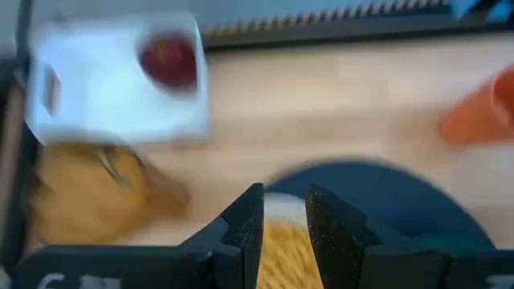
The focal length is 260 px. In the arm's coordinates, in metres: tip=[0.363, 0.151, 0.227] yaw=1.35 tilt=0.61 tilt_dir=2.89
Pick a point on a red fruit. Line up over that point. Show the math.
Red fruit: pixel (170, 59)
Where the gripper would land: (265, 208)
Offset right in the picture ~ -0.113 m
Offset up in the picture ~ 0.169 m
Picture right, in the arm's axes = (cos(yaw), sin(yaw)) = (cos(1.35), sin(1.35)) = (0.219, 0.976)
Picture up, in the arm's axes = (-sin(yaw), cos(yaw)) = (-0.976, 0.219)
Move = offset right * picture right + offset up * picture up = -0.113 * (0.219, 0.976) + 0.169 * (-0.976, 0.219) = (-0.190, -0.073) m
Target = tip + move = (0.363, 0.151) + (-0.190, -0.073) = (0.173, 0.078) m
Length of the move = sqrt((-0.190)**2 + (-0.073)**2) = 0.204 m
Lined up before the move (within 0.02 m)? 0.204 >= 0.02, so no
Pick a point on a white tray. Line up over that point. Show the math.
White tray: pixel (104, 95)
Where the gripper would land: (265, 208)
Offset right in the picture ~ -0.235 m
Offset up in the picture ~ 0.162 m
Picture right, in the arm's axes = (cos(yaw), sin(yaw)) = (cos(1.35), sin(1.35)) = (0.219, 0.976)
Picture up, in the arm's axes = (-sin(yaw), cos(yaw)) = (-0.976, 0.219)
Move = offset right * picture right + offset up * picture up = -0.235 * (0.219, 0.976) + 0.162 * (-0.976, 0.219) = (-0.210, -0.194) m
Target = tip + move = (0.363, 0.151) + (-0.210, -0.194) = (0.153, -0.043) m
Length of the move = sqrt((-0.210)**2 + (-0.194)**2) = 0.286 m
Lined up before the move (within 0.02 m)? 0.286 >= 0.02, so no
